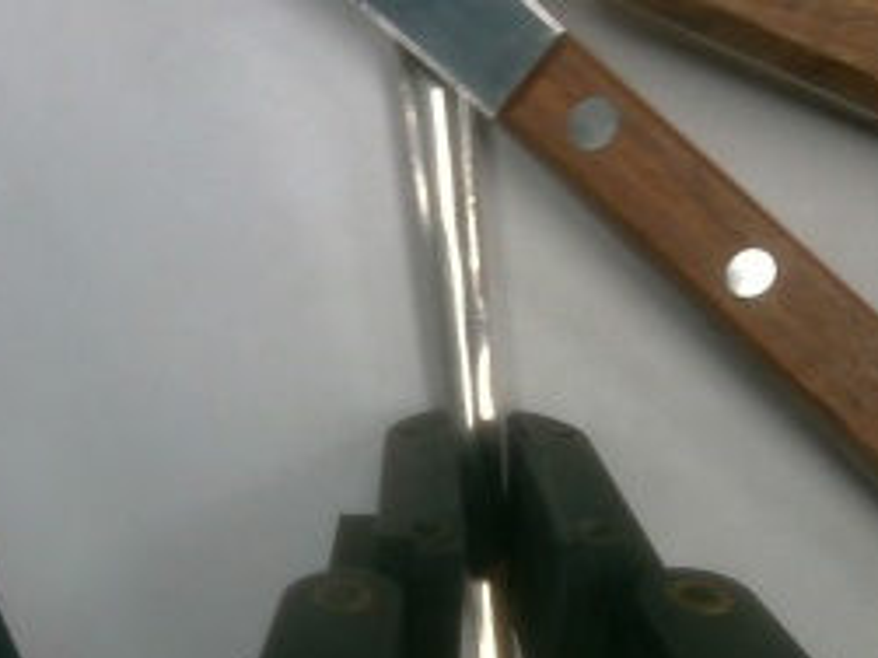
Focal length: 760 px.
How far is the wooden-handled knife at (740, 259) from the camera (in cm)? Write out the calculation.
Actual span ~ 1.3 cm
Edge pixels: (701, 302), (775, 223)
Span in pixels = sqrt((775 - 701)**2 + (302 - 223)**2) = 108 px
Depth = focal length * actual span / span in pixels = 760 * 1.3 / 108 = 9.1 cm
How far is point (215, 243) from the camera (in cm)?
10.5
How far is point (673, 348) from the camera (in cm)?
10.8
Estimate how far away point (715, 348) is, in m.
0.108
